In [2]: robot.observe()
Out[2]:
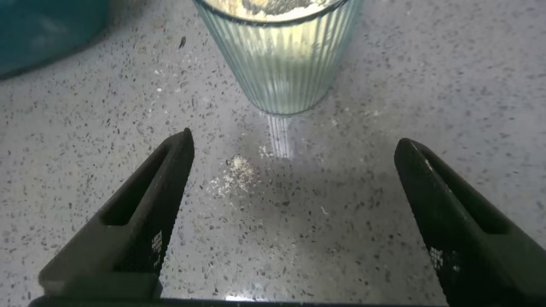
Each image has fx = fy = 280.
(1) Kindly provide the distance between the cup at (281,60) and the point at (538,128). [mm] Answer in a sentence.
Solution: The segment joining the cup at (281,60) and the point at (538,128) has a length of 191 mm.
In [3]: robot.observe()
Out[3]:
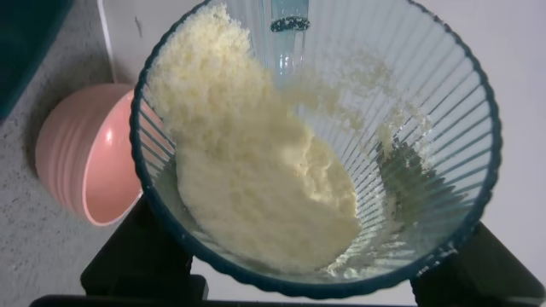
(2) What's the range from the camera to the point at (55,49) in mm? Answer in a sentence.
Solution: The range from the camera to the point at (55,49) is 244 mm.
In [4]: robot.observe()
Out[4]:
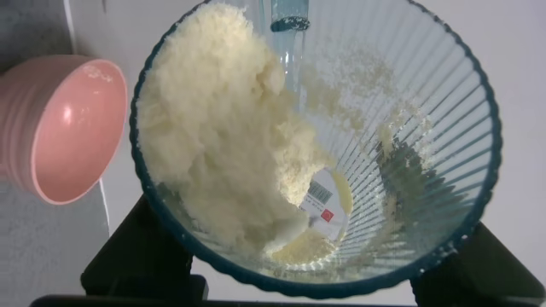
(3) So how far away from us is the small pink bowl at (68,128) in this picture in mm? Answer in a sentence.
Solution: The small pink bowl at (68,128) lies at roughly 307 mm from the camera.
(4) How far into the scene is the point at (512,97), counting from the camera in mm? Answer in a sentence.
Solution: The point at (512,97) appears at a camera distance of 305 mm.
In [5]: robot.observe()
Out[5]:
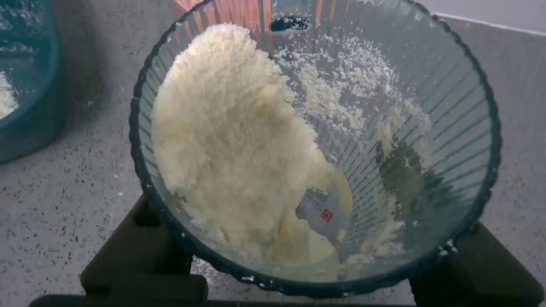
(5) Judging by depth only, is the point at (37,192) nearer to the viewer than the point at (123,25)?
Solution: yes
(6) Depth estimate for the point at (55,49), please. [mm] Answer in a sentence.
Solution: Looking through the camera, the point at (55,49) is about 187 mm away.
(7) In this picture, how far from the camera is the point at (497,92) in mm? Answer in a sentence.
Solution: The depth of the point at (497,92) is 388 mm.
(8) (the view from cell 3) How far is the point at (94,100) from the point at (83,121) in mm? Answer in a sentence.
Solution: The direct distance between the point at (94,100) and the point at (83,121) works out to 24 mm.
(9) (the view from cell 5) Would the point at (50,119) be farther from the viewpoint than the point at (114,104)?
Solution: no
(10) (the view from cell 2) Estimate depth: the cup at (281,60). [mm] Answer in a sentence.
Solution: The z-distance from the camera to the cup at (281,60) is 131 mm.
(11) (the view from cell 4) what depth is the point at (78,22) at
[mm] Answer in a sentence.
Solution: From where the picture was taken, the point at (78,22) is about 298 mm away.
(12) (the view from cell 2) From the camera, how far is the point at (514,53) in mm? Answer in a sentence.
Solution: From where the picture was taken, the point at (514,53) is about 204 mm away.
